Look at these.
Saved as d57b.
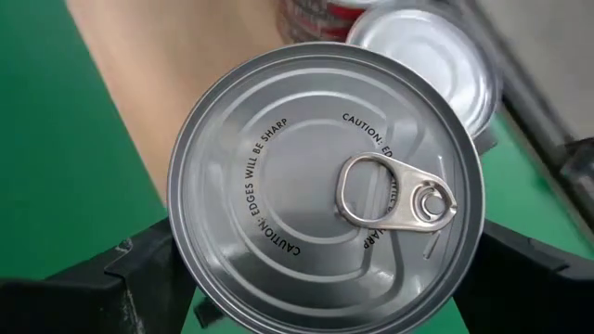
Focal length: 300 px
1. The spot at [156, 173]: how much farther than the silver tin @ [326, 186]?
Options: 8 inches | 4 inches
4 inches
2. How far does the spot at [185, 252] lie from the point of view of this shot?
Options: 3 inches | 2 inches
3 inches
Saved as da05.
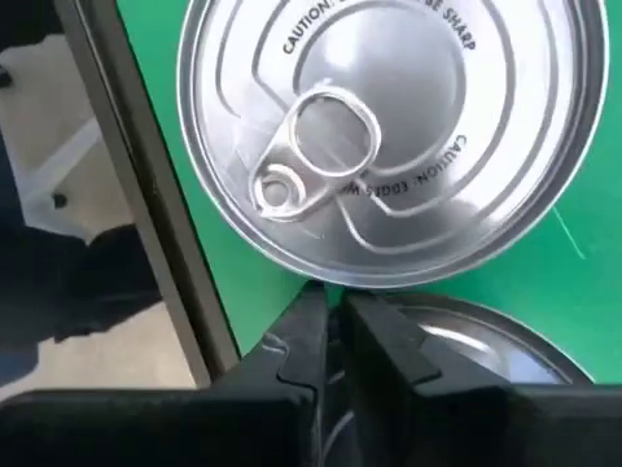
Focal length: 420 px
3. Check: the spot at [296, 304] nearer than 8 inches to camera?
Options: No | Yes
Yes
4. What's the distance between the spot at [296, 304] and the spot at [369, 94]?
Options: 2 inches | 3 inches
2 inches
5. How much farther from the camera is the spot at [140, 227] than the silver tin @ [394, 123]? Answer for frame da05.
2 inches
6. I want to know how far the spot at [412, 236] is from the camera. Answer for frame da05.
4 inches
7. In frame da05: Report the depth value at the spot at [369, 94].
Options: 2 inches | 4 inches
4 inches
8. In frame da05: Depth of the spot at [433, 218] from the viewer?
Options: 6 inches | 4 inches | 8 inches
4 inches
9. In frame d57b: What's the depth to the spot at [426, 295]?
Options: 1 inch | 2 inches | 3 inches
3 inches
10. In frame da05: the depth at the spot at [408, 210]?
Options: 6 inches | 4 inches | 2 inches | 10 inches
4 inches
